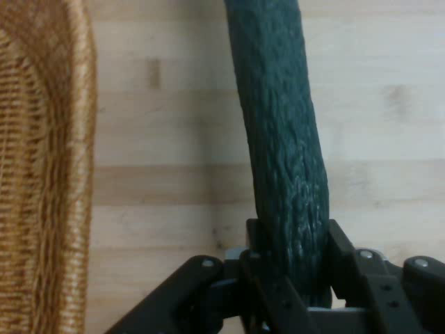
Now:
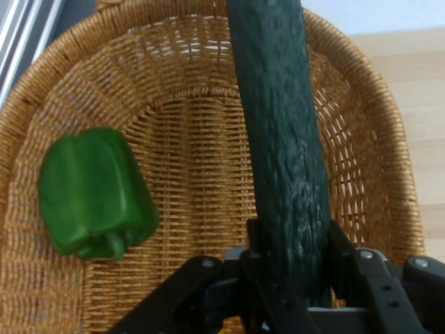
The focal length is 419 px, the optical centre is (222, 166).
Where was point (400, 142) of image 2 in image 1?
[76, 68]
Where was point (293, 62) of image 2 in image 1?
moved
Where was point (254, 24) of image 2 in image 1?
moved
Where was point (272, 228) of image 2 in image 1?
moved
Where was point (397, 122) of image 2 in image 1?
[79, 41]
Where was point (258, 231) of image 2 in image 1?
on the gripper
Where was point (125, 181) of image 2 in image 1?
out of view
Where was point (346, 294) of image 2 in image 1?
on the gripper
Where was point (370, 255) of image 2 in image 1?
on the gripper
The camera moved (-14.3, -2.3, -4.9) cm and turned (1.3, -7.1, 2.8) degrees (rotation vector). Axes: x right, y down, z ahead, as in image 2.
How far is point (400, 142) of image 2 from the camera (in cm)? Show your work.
Same point in image 1: (76, 68)
Lens distortion: small
Without the rotation = (76, 68) rotated by (-1.3, 7.1, -2.8) degrees = (128, 87)
Shift in x = 128 − 400 = -272 px
Pixels from centre = 128 − 222 = -94 px
Depth = (focal length × move right − pixels from centre × move ahead) / shift = (419 × (-14.3) − (-94) × (-4.9)) / (-272) = (-5991.7 − 460.6) / (-272) = -6452.3 / (-272) = 23.7 cm
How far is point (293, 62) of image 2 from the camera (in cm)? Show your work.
Same point in image 1: it moved, so can't triangulate
Estimated depth ≈ 14.9 cm
